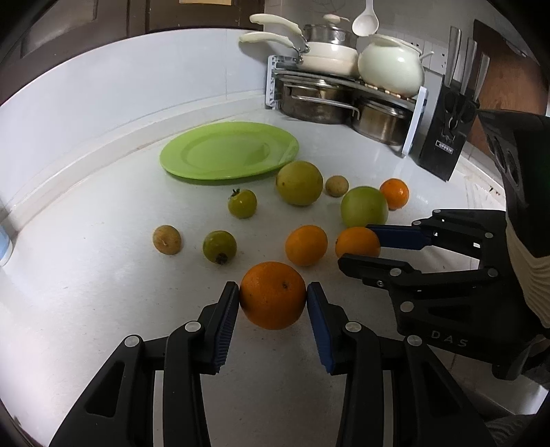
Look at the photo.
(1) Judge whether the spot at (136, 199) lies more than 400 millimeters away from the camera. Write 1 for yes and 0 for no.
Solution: 0
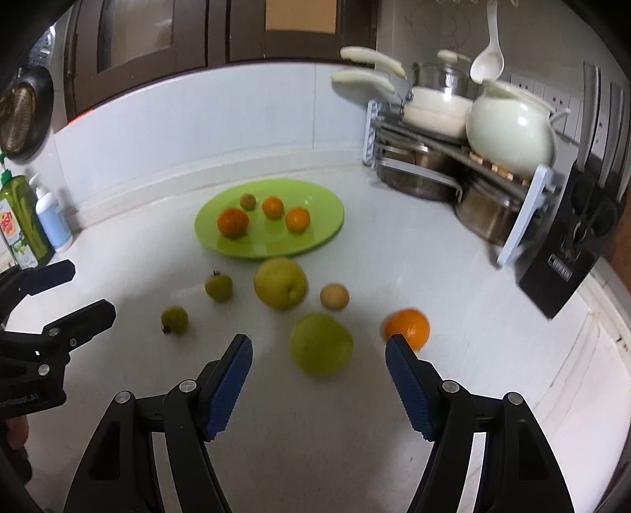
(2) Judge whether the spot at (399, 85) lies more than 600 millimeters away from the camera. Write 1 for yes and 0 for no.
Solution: 0
